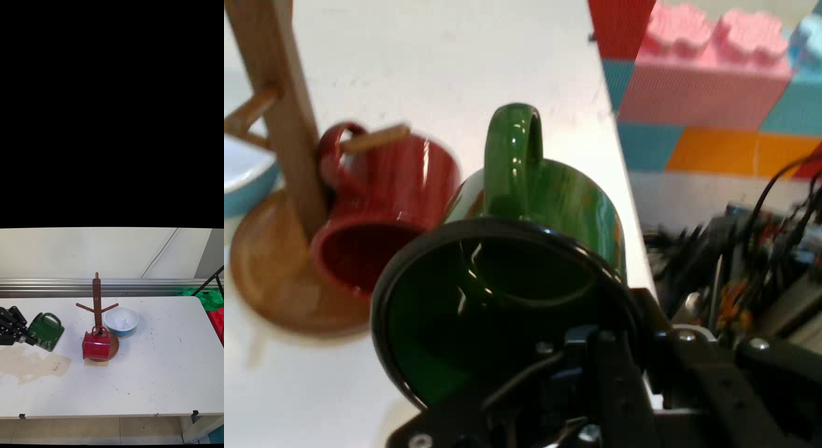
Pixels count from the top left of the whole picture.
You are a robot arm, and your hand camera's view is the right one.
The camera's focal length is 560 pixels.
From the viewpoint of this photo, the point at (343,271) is 38.7 centimetres away.
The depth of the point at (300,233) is 45.5 centimetres.
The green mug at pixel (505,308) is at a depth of 22.4 centimetres.
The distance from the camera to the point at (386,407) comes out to 40.0 centimetres.
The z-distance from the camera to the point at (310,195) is 36.3 centimetres.
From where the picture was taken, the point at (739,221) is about 84.3 centimetres away.
